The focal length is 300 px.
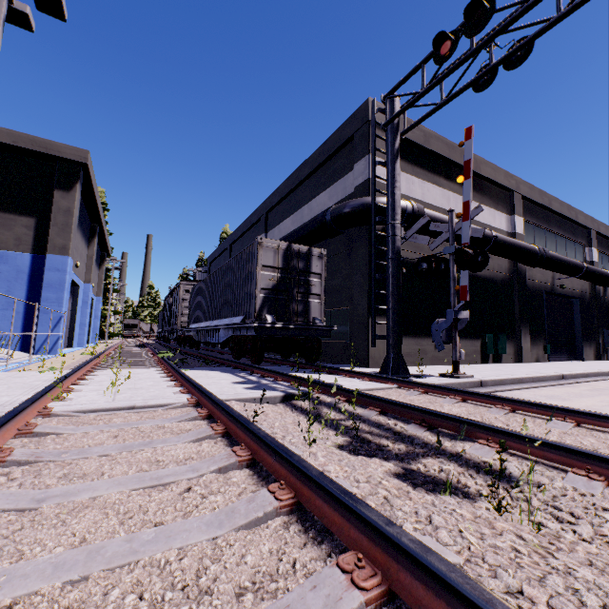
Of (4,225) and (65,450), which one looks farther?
(4,225)

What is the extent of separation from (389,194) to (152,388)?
8.29 meters

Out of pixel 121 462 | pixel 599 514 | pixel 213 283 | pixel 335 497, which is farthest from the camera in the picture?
pixel 213 283

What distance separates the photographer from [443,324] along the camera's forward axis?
357 inches

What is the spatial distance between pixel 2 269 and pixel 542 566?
20924 mm

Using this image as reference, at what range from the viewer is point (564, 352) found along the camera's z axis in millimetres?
20438

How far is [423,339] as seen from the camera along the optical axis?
13289 millimetres

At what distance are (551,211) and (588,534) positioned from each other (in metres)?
24.9

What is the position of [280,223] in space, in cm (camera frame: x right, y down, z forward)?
(-159, -535, 2002)

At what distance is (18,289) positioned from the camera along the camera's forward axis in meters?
15.0

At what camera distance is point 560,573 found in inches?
60.6

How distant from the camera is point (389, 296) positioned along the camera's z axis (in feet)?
29.8

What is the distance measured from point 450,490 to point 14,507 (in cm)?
292

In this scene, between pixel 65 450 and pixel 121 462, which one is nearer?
pixel 121 462

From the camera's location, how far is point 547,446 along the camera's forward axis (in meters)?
2.89

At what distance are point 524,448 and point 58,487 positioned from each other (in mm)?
4020

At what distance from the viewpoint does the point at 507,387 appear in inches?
337

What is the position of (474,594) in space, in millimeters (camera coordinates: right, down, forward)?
(586, 1000, 1051)

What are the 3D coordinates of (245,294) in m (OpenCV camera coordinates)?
(-2.00, -0.34, 10.26)

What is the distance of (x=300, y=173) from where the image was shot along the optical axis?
17422 millimetres

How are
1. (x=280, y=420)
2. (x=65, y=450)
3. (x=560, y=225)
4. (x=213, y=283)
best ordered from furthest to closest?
1. (x=560, y=225)
2. (x=213, y=283)
3. (x=280, y=420)
4. (x=65, y=450)

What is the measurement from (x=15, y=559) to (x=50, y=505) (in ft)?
1.63

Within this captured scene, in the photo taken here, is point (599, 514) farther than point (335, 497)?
Yes
